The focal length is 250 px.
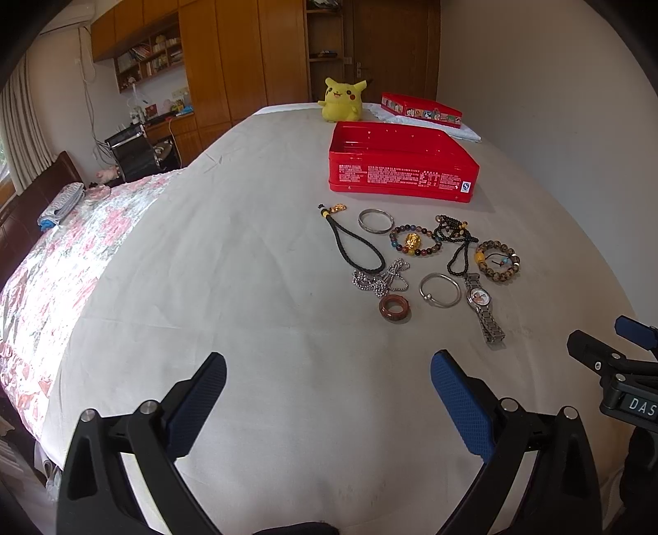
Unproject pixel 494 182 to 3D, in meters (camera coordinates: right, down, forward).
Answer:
(0.367, -0.215, 0.443)

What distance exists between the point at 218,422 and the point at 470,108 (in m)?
2.381

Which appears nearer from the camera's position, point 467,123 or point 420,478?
point 420,478

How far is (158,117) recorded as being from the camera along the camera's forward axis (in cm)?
201.8

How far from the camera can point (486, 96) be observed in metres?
1.203

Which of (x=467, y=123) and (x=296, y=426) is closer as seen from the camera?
(x=296, y=426)

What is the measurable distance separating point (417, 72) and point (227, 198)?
280.8 centimetres

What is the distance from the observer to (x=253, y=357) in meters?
0.210

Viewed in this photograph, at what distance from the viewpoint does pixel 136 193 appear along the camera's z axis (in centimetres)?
123.8

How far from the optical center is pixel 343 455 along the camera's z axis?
0.154 meters

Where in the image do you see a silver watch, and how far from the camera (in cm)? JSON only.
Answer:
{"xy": [483, 307], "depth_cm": 23.0}

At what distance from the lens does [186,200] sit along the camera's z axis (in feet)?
1.332

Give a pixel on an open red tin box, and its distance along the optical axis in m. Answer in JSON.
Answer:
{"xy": [403, 171], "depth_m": 0.351}

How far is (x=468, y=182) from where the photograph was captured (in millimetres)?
346

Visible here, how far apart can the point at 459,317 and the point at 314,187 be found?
11.83 inches

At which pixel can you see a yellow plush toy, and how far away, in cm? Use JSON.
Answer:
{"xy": [344, 101], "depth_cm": 62.9}

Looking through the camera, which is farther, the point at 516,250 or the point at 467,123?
the point at 467,123

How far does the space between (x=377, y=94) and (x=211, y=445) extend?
2989 millimetres

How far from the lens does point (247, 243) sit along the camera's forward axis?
31.3cm

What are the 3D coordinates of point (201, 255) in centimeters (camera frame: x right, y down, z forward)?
(-16.9, -3.2, 30.2)

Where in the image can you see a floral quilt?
(62, 255)
